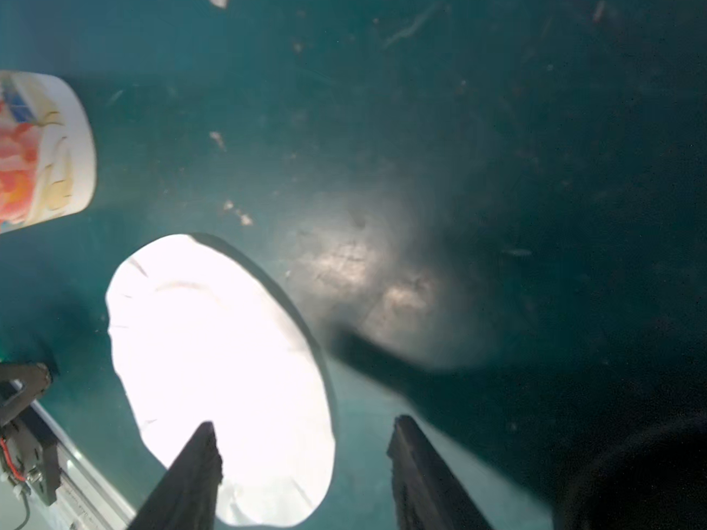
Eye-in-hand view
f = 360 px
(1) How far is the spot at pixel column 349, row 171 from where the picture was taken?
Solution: Approximately 0.099 m.
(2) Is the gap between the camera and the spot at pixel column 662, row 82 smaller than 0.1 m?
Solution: Yep.
